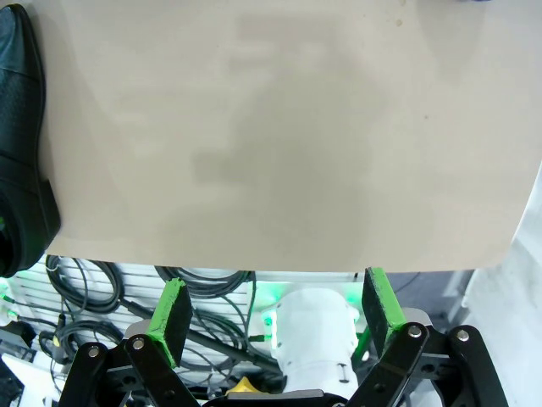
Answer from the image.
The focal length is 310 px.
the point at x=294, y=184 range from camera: 11.3 in
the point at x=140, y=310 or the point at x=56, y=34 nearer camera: The point at x=56, y=34
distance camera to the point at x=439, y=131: 10.1 in
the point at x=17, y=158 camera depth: 9.0 in
